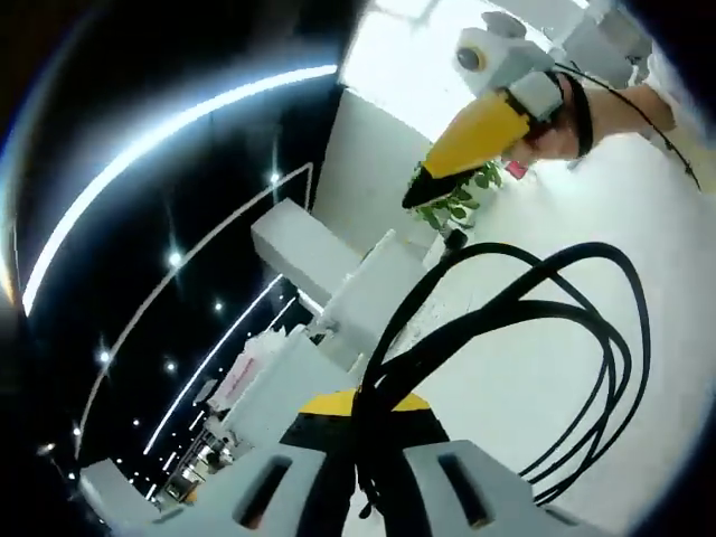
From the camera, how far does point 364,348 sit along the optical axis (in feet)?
2.766

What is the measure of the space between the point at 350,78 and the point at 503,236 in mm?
2952

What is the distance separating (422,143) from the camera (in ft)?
8.016

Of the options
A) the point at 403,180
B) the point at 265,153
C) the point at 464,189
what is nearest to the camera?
the point at 464,189

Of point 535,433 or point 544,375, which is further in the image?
point 544,375

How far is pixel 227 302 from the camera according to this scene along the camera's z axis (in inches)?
159.23

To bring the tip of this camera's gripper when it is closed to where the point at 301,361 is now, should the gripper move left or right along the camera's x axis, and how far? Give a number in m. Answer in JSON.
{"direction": "left", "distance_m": 0.190}

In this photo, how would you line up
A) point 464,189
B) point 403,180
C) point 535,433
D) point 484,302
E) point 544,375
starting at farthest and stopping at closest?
point 403,180 → point 464,189 → point 484,302 → point 544,375 → point 535,433

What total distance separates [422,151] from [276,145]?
187.9 cm

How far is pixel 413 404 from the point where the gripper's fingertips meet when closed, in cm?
4.5

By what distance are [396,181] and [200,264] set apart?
3.099 m

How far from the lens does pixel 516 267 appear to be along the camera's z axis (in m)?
0.376

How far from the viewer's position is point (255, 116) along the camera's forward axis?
6.567 ft

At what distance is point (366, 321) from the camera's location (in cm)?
73.3

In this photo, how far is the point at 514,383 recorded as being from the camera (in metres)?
0.212

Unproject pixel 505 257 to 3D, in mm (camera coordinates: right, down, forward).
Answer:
(300, -33, 447)

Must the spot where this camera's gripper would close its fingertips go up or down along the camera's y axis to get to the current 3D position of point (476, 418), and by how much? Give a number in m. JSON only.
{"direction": "down", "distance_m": 0.126}

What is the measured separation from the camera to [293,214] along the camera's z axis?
3.354m

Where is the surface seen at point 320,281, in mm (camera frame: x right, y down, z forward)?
(-592, 108, 3013)

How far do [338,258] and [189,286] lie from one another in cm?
238.3

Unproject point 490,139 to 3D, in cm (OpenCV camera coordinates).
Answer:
(5.7, -6.1, 8.5)

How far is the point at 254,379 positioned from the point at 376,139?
305.4 cm

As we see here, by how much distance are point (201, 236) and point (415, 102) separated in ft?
10.193

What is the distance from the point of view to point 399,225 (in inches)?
143.17

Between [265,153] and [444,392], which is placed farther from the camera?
[265,153]

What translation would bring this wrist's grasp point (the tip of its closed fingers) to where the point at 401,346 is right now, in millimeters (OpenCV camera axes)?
(105, 166, 547)

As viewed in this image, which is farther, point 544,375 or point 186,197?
point 186,197
